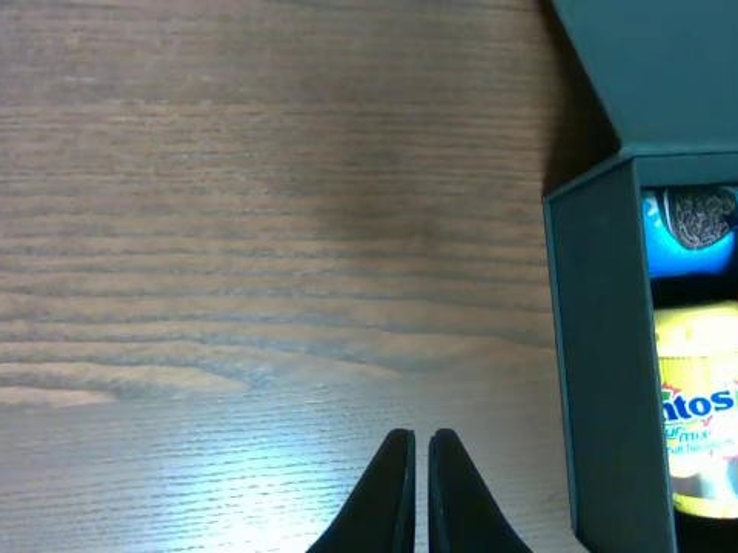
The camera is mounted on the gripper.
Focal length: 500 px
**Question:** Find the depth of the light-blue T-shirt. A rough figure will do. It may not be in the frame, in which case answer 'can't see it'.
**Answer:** can't see it

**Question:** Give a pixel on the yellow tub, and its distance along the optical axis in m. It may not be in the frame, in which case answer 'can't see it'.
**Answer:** [711, 423], 0.20 m

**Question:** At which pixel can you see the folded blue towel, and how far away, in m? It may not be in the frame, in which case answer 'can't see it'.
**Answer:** can't see it

